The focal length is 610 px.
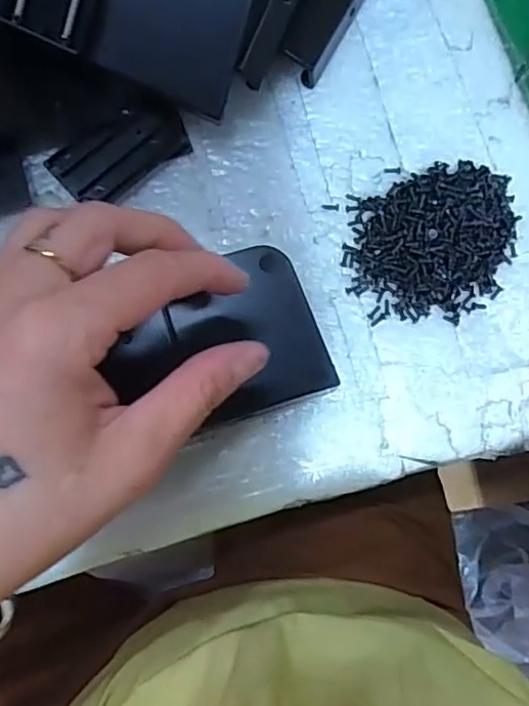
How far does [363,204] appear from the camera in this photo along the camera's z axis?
0.303 metres

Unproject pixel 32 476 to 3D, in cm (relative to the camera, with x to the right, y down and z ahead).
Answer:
(-6.1, 3.2, 16.2)

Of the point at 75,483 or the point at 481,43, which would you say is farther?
the point at 481,43

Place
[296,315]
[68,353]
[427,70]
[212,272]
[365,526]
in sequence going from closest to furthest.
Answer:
[68,353] < [212,272] < [296,315] < [427,70] < [365,526]

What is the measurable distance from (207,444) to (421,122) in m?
0.198

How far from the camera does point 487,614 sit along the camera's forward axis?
2.632 ft

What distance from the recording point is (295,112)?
1.006 ft

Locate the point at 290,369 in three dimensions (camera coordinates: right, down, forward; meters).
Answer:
(0.012, 0.007, 0.280)

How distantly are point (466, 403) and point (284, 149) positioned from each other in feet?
0.511

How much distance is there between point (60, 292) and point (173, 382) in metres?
0.046

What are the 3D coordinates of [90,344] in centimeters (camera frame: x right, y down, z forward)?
(-4.7, -0.2, 16.3)

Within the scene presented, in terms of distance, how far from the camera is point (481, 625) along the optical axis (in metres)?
0.798

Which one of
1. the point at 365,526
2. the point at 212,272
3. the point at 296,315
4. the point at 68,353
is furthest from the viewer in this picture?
the point at 365,526

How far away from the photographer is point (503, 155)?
1.022ft

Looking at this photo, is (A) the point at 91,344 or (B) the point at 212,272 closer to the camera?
(A) the point at 91,344

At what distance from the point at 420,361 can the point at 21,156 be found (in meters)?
0.214

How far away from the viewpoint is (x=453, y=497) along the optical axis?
0.746m

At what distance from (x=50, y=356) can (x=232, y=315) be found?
0.437ft

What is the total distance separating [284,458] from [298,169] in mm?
144

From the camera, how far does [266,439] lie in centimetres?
28.6

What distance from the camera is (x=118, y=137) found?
11.31 inches

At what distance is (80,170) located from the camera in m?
0.284

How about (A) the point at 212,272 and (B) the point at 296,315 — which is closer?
(A) the point at 212,272
